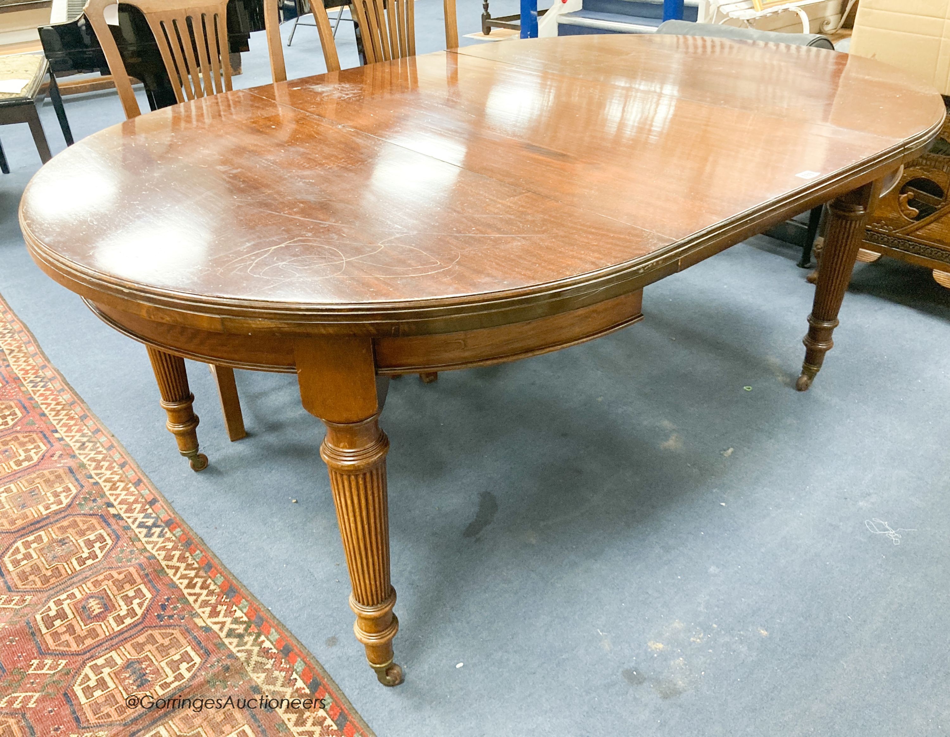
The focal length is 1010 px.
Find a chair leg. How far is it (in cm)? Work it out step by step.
Location: (229, 401)
Opposite edges: (220, 366), (238, 439)
Apparent size = √((238 - 220)² + (439 - 366)²) = 75 px
Actual size ≈ 20.4 cm
Depth = focal length · actual size / apparent size = 1010 · 20.4 / 75 = 274.7 cm
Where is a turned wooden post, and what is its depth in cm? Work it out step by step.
Location: (357, 480)
Opposite edges: (334, 340), (389, 685)
Apparent size = √((389 - 334)² + (685 - 340)²) = 349 px
Actual size ≈ 63.9 cm
Depth = focal length · actual size / apparent size = 1010 · 63.9 / 349 = 184.9 cm
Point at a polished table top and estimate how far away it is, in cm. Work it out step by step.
Location: (452, 221)
Opposite edges: (60, 281), (938, 115)
Apparent size = √((938 - 60)² + (281 - 115)²) = 894 px
Actual size ≈ 175.2 cm
Depth = focal length · actual size / apparent size = 1010 · 175.2 / 894 = 197.9 cm
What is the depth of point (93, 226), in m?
1.850
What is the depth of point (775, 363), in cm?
310.9
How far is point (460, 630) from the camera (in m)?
2.214
